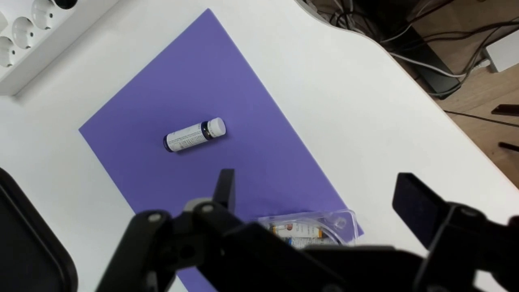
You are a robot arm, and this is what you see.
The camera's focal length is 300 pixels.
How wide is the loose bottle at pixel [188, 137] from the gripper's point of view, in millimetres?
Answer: 25 millimetres
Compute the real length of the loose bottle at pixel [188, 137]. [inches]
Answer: 3.2 inches
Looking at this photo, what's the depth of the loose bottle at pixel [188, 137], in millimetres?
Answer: 364 millimetres
